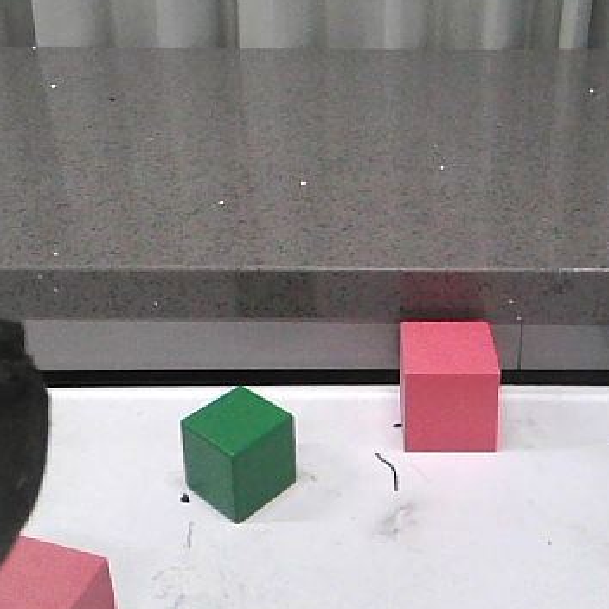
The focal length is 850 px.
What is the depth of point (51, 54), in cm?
109.8
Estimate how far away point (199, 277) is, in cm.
57.0
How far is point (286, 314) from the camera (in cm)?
58.3
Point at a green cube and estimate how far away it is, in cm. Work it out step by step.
Pixel: (237, 440)
Edges: (189, 487), (290, 413)
Apparent size = √((290 - 189)² + (487 - 413)²) = 125 px
Physical size ≈ 7.5 cm
Distance = focal length × physical size / apparent size = 850 × 7.5 / 125 = 51.0 cm
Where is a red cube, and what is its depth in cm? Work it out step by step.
Pixel: (448, 357)
Edges: (449, 322), (449, 450)
Apparent size = 450 - 322 = 128 px
Physical size ≈ 8.1 cm
Distance = focal length × physical size / apparent size = 850 × 8.1 / 128 = 53.8 cm
